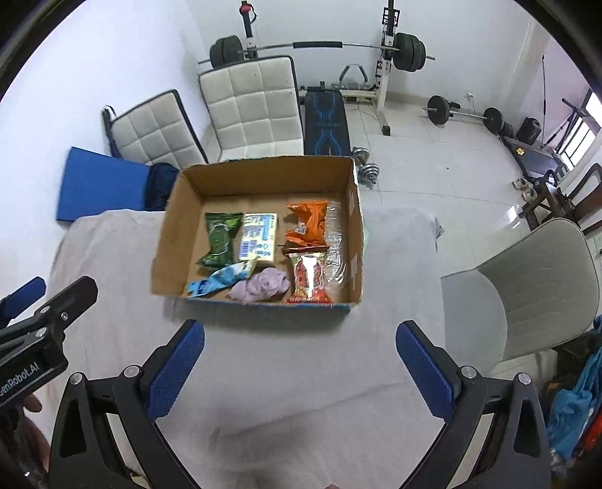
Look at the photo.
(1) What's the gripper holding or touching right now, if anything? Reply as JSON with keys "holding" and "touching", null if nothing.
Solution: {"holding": null, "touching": null}
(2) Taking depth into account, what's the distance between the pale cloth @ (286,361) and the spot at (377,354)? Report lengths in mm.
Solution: Roughly 155 millimetres.
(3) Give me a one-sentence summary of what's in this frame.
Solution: A two-fingered gripper is over a cloth-covered surface with an open cardboard box of snack packets and crumpled cloths, with chairs and gym equipment in the background.
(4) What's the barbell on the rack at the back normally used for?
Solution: It's used for weightlifting and strength training.
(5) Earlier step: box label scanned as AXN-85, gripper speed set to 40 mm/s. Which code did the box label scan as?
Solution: The box label scanned as AXN-85.
